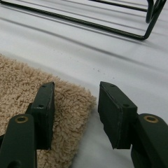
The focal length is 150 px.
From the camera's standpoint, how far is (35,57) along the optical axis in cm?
15.3

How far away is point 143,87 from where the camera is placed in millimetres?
132

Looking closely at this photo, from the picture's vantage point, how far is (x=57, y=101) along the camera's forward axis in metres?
0.102

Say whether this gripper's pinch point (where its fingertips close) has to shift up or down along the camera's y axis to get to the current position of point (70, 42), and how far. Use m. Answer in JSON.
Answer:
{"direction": "up", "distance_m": 0.049}

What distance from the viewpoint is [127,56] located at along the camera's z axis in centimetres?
14.7

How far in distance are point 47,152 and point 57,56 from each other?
0.094 metres

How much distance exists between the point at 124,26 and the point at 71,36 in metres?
0.055

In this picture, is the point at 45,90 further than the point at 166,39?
No

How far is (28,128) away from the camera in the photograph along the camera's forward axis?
5.9cm

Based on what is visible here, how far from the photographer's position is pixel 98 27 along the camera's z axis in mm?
166

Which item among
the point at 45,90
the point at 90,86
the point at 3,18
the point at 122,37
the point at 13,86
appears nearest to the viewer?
the point at 45,90

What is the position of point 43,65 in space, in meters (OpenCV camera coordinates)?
(-0.040, -0.018, 0.148)

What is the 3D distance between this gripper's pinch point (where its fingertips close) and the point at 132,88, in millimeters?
50

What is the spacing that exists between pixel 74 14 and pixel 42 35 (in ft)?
0.152

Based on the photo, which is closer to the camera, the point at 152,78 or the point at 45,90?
the point at 45,90

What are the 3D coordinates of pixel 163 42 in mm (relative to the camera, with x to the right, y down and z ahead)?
(73, -39, 152)

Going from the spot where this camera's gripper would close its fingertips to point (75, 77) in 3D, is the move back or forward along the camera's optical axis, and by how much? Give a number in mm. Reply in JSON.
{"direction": "forward", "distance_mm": 27}

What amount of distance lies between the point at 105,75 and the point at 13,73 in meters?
0.081

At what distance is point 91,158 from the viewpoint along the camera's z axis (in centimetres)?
10.8

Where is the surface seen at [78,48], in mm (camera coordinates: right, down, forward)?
(-6, -36, 155)

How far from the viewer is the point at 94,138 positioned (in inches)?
4.50

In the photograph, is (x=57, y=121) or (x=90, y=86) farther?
(x=90, y=86)

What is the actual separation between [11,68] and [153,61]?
0.409 feet

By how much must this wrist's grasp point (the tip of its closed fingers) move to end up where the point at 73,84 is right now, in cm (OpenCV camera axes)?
(-0.2, -0.6, 0.0)

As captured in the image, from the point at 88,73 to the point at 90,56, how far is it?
0.063 ft

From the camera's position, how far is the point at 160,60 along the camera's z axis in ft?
0.469

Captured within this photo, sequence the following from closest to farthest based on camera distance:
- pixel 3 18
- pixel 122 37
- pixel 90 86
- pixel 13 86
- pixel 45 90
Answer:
pixel 45 90 < pixel 13 86 < pixel 90 86 < pixel 122 37 < pixel 3 18
